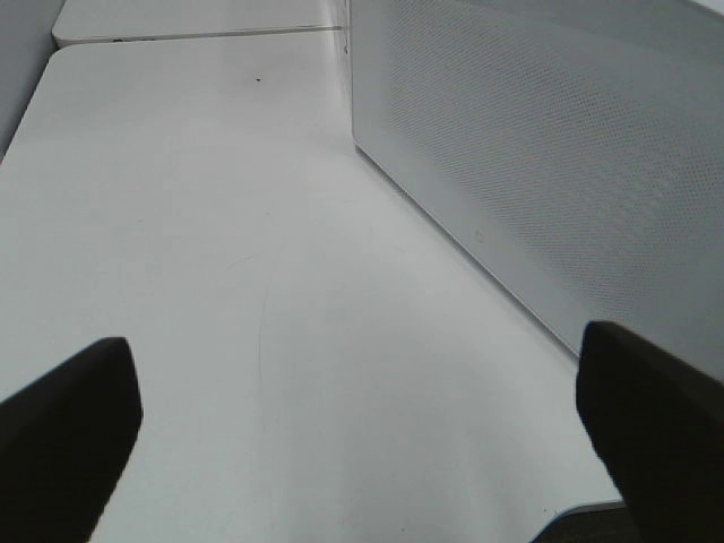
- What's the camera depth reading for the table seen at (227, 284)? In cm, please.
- About 45.0 centimetres
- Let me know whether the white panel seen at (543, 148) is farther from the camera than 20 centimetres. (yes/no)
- Yes
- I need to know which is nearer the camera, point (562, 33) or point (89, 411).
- Point (89, 411)
